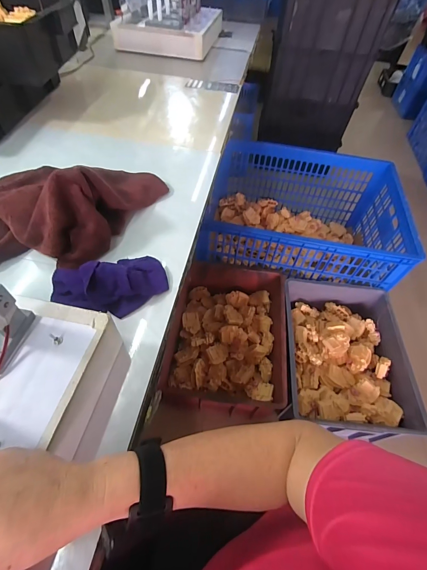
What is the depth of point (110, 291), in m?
0.393
